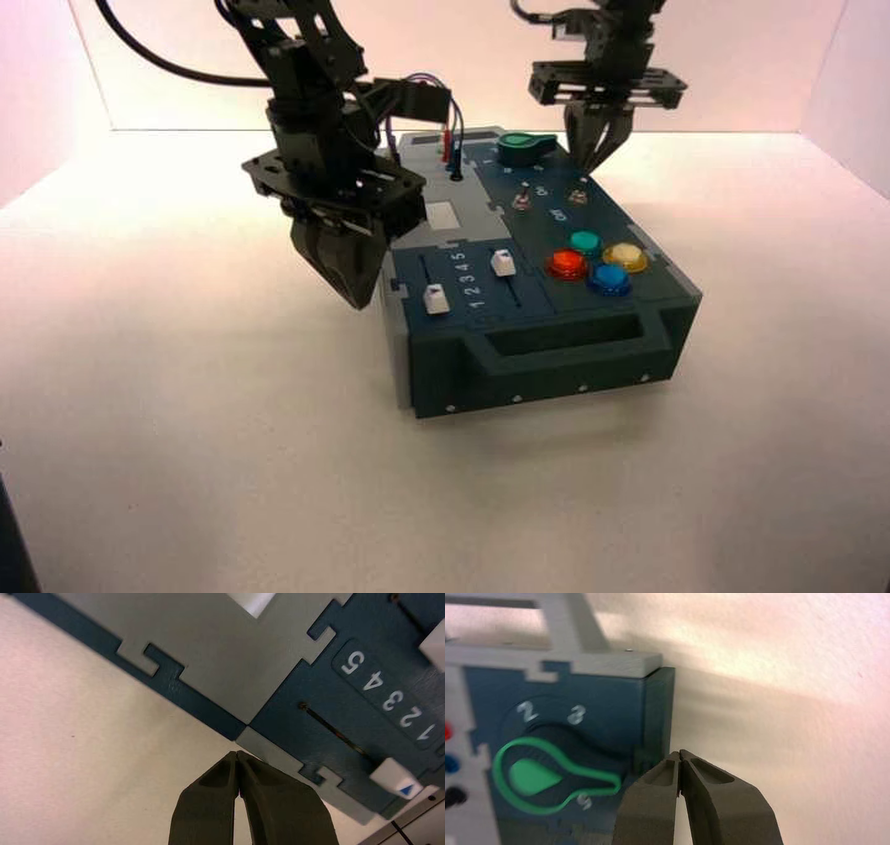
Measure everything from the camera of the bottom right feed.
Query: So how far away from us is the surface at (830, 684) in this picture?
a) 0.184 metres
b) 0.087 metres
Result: a) 0.184 metres
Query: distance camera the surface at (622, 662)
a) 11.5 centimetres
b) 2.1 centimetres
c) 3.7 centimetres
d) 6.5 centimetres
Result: a) 11.5 centimetres
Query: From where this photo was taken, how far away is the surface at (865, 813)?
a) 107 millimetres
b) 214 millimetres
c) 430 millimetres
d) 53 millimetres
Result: b) 214 millimetres
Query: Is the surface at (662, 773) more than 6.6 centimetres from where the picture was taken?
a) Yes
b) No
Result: a) Yes
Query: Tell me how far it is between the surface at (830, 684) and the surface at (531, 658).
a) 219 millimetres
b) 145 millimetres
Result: a) 219 millimetres
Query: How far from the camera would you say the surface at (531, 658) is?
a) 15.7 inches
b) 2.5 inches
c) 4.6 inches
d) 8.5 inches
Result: c) 4.6 inches
